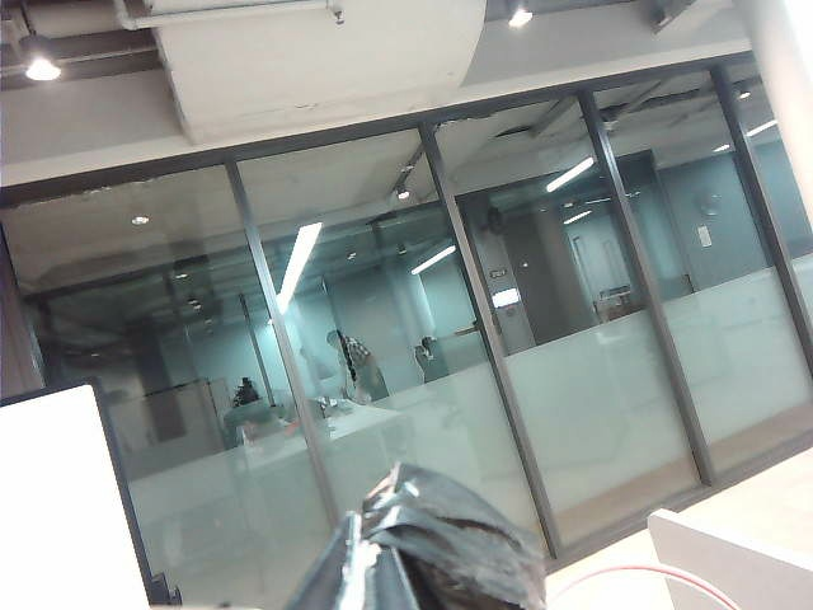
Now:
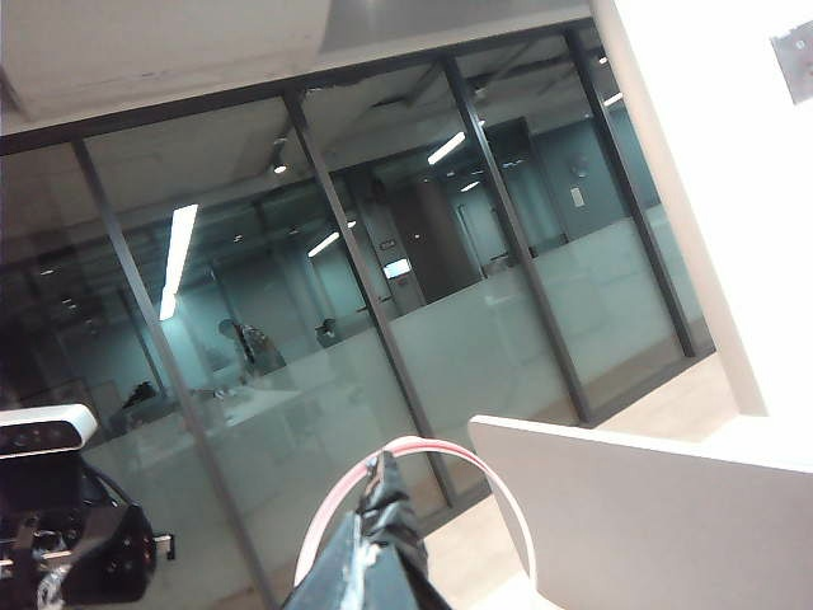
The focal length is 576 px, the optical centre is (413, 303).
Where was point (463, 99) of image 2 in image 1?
[596, 131]
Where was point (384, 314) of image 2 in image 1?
[499, 351]
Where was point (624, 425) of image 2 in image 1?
[754, 495]
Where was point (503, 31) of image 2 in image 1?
[647, 65]
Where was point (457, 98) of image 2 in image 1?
[591, 130]
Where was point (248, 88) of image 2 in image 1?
[388, 119]
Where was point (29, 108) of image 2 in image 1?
[194, 134]
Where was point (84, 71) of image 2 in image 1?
[247, 102]
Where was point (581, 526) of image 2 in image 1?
out of view
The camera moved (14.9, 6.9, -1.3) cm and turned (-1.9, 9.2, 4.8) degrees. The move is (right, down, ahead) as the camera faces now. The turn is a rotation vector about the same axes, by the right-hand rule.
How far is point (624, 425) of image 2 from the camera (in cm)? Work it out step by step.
Same point in image 1: (754, 495)
Lens distortion: small
Without the rotation = (754, 495) rotated by (1.9, -9.2, -4.8) degrees = (649, 437)
Shift in x = 649 − 624 = 25 px
Pixels from centre = 649 − 413 = 236 px
Depth = (focal length × move right − pixels from centre × move ahead) ÷ shift = (576 × 14.9 − 236 × (-1.3)) ÷ 25 = (8582.4 − (-306.8)) ÷ 25 = 8889.2 ÷ 25 = 355.6 cm
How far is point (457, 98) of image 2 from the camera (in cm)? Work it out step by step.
Same point in image 1: (591, 130)
Lens distortion: small
Without the rotation = (591, 130) rotated by (1.9, -9.2, -4.8) degrees = (480, 105)
Shift in x = 480 − 457 = 23 px
Pixels from centre = 480 − 413 = 67 px
Depth = (focal length × move right − pixels from centre × move ahead) ÷ shift = (576 × 14.9 − 67 × (-1.3)) ÷ 23 = (8582.4 − (-87.1)) ÷ 23 = 8669.5 ÷ 23 = 376.9 cm
